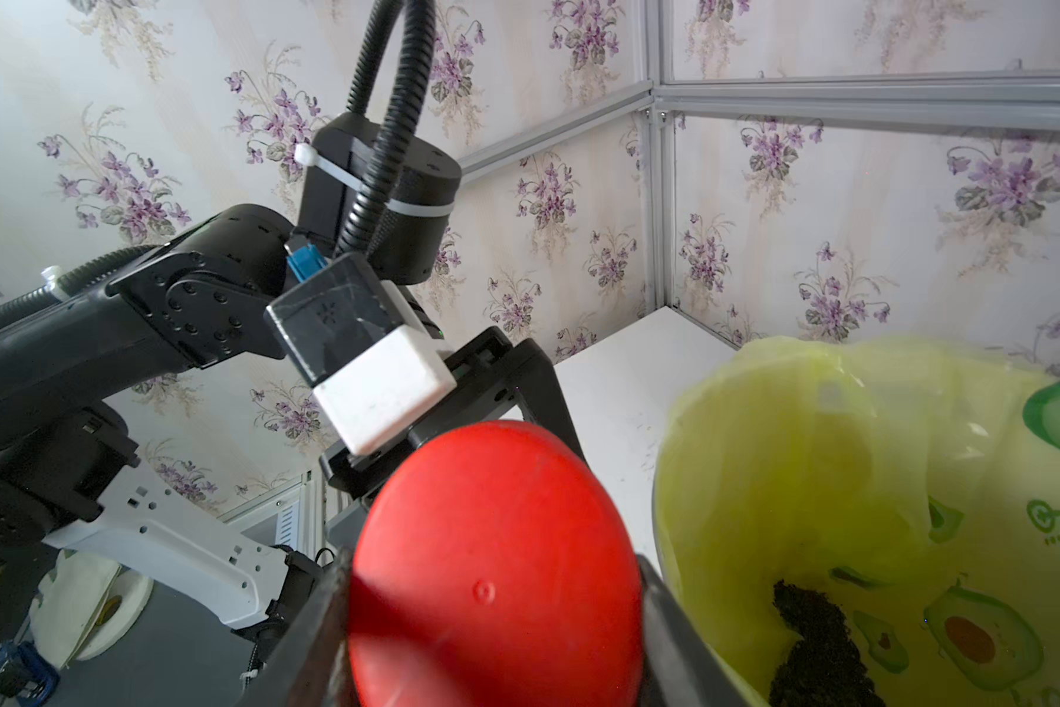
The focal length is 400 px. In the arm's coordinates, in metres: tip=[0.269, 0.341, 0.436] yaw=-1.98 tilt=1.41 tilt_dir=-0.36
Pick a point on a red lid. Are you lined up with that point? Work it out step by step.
Red lid: at (496, 595)
Going straight down, the gripper lands at: (500, 577)
Error right in the image ≈ 0.003 m
Error up in the image ≈ -0.012 m
Image right, in the arm's axes = (cos(yaw), sin(yaw)) = (cos(-1.98), sin(-1.98)) = (-0.398, -0.917)
Image up, in the arm's axes = (-sin(yaw), cos(yaw)) = (0.917, -0.398)
Move = error right × image right + error up × image up = 0.003 × (-0.398, -0.917) + (-0.012) × (0.917, -0.398) = (-0.012, 0.002) m
Goal = tip + move = (0.269, 0.341) + (-0.012, 0.002) = (0.257, 0.343) m
Length of the move = √((-0.012)² + 0.002²) = 0.012 m
Lined up (within 0.02 m)? 0.012 < 0.02, so yes
